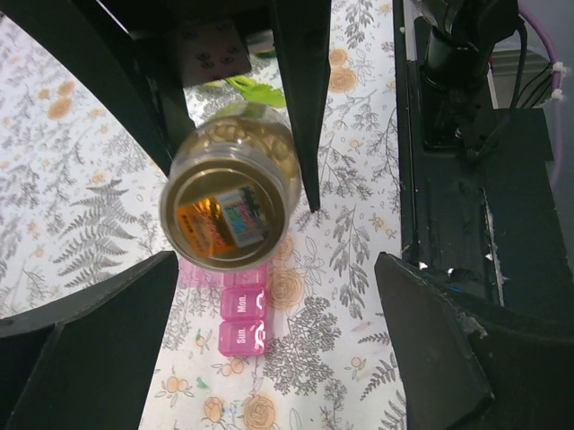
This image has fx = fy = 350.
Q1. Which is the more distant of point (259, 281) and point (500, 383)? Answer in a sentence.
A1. My answer is point (259, 281).

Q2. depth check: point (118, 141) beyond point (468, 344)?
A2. yes

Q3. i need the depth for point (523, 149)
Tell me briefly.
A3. About 33.7 cm.

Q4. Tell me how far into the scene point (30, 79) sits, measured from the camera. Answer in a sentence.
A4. It's roughly 55.5 cm from the lens.

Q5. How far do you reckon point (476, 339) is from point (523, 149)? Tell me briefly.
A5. Around 34.1 cm.

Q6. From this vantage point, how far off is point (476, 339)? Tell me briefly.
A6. Roughly 7.3 cm from the viewpoint.

